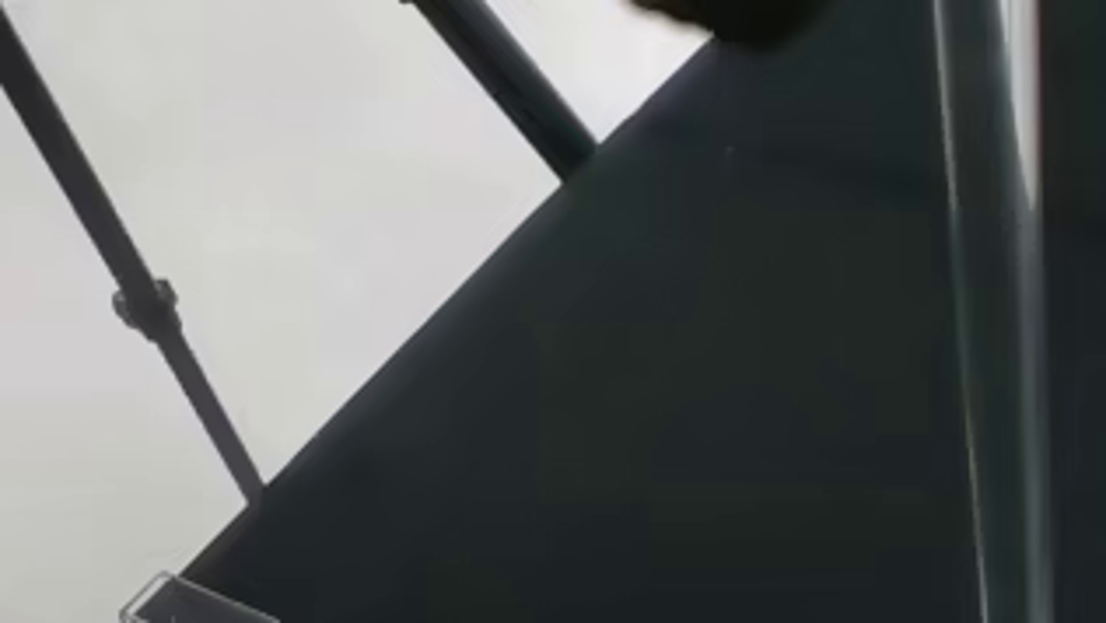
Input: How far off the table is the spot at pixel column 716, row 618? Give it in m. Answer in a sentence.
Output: The spot at pixel column 716, row 618 is 0.000 m above the table.
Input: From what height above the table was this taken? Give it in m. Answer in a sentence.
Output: The camera is 0.412 m above the table.
